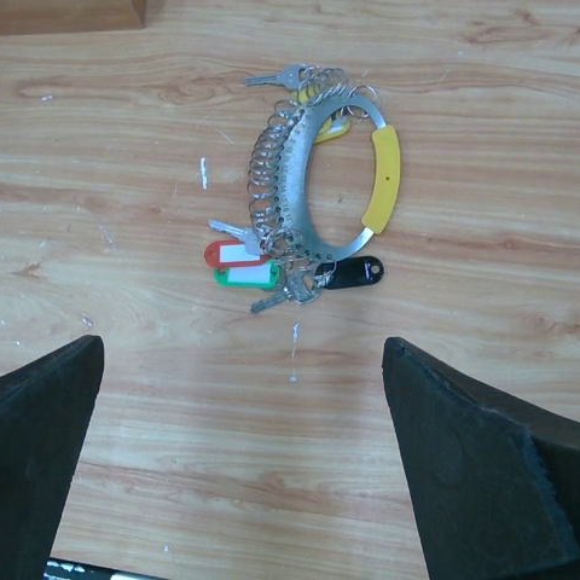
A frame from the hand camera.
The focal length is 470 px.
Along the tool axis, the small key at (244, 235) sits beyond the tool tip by 176 mm.
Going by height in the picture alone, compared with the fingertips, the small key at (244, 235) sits higher.
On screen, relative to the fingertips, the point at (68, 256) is higher.
